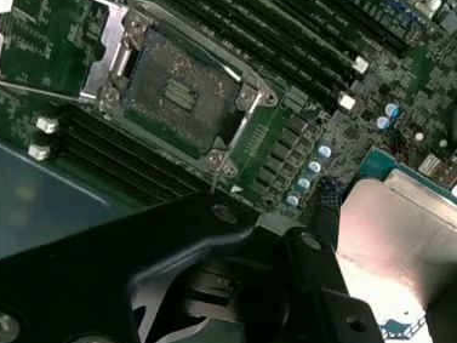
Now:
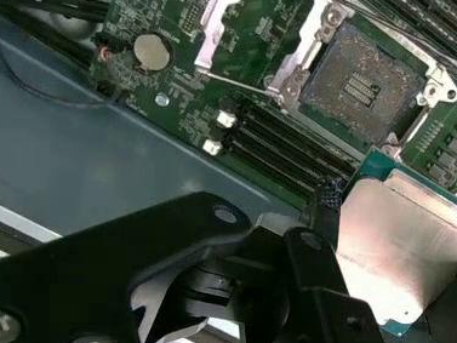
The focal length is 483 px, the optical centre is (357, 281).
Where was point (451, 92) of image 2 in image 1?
[270, 97]
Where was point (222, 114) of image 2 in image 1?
[40, 120]
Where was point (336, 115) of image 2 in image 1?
[160, 121]
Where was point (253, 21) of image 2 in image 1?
[64, 28]
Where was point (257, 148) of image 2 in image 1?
[90, 153]
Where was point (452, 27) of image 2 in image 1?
[256, 34]
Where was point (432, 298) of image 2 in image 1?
on the gripper
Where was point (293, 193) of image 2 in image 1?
[134, 197]
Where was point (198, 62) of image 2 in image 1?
out of view
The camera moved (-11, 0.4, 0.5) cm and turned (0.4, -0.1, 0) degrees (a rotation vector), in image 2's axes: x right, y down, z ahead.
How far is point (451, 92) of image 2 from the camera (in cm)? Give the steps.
In image 1: (270, 97)
Lens distortion: small
With the camera's turn undone = (270, 97) rotated by (-0.4, 0.1, 0) degrees = (271, 101)
Disparity in x = 271 - 451 = -180 px
Pixels from centre = 271 - 357 = -86 px
Depth = (focal length * move right - pixels from centre * move ahead) / disparity = (483 * (-11) - (-86) * 0.5) / (-180) = (-5313 - (-43)) / (-180) = -5270 / (-180) = 29.3 cm
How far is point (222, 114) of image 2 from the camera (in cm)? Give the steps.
In image 1: (40, 120)
Lens distortion: too large to triangulate
Depth ≈ 28.2 cm
